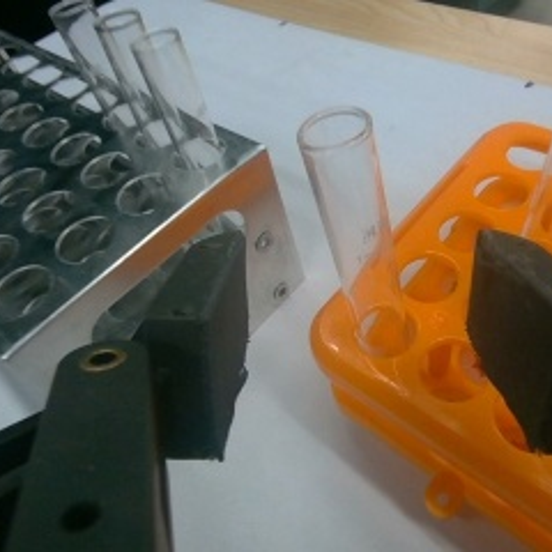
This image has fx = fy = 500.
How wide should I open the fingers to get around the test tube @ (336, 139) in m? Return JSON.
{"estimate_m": 0.014}

